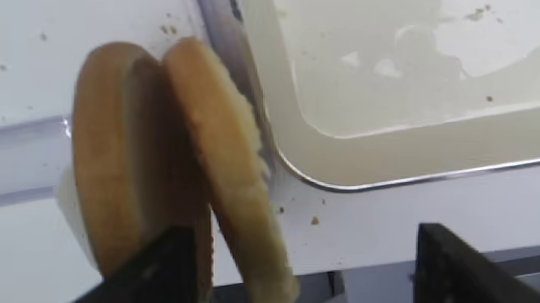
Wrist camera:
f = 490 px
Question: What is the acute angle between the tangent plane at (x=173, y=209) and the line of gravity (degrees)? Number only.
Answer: 5

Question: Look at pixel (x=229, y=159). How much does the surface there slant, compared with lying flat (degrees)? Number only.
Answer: 38

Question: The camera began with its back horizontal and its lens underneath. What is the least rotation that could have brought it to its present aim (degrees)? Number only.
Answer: 29

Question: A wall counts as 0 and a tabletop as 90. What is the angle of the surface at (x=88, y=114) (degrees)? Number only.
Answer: 33

